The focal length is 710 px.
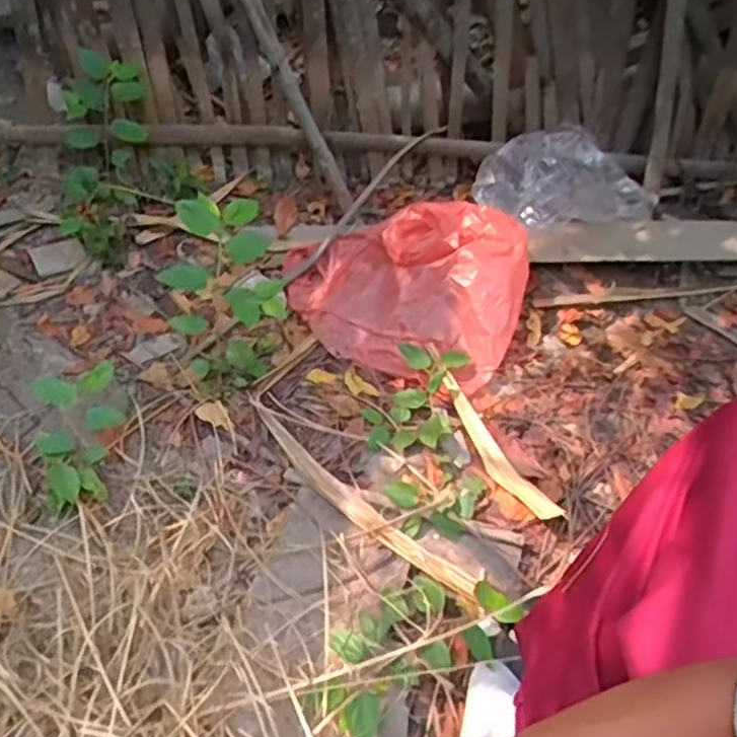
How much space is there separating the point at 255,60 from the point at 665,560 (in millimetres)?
1092

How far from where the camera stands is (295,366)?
110.5cm

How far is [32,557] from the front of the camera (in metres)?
0.823

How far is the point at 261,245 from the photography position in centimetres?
126.2

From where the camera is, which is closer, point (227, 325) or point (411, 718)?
point (411, 718)

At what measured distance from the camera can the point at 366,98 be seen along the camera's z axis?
1.336 meters

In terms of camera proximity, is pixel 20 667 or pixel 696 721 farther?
pixel 20 667

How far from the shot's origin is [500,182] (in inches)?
51.73

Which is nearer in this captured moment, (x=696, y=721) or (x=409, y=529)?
(x=696, y=721)

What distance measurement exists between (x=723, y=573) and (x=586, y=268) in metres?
0.838

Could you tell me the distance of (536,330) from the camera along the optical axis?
1.182 m

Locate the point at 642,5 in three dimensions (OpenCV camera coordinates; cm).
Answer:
(48.9, -64.8, 128.0)

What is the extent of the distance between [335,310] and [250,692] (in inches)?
24.89

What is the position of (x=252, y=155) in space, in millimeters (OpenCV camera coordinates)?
(-227, -419, 1405)

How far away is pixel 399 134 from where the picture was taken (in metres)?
1.398

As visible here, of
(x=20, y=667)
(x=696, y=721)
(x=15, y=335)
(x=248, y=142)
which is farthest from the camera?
(x=248, y=142)

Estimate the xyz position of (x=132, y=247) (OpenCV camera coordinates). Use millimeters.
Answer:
(-432, -221, 1305)

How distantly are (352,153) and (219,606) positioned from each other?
0.942m

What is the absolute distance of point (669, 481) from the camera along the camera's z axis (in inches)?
22.81

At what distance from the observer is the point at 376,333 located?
3.731 ft

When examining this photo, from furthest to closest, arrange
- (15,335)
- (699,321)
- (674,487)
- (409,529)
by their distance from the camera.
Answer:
1. (699,321)
2. (15,335)
3. (409,529)
4. (674,487)

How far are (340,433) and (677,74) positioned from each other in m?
0.872

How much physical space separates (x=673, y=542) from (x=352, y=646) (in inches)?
13.92
